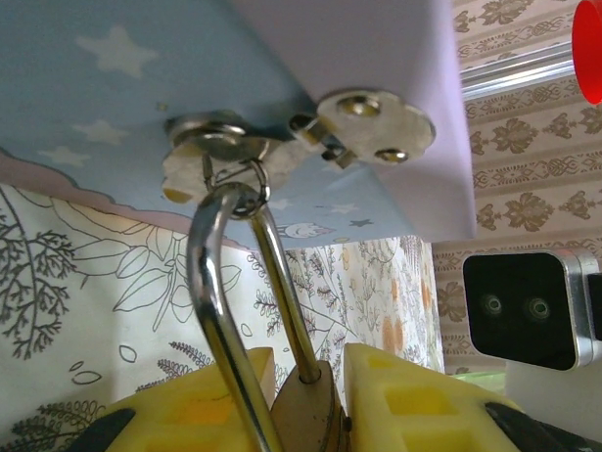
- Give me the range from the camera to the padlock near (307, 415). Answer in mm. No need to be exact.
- 69 millimetres.
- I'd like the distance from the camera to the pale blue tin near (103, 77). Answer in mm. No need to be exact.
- 42 millimetres.
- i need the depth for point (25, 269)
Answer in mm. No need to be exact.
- 68 millimetres.
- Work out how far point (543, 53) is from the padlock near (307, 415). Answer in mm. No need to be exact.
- 783 millimetres.
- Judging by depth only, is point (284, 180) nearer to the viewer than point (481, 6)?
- Yes.
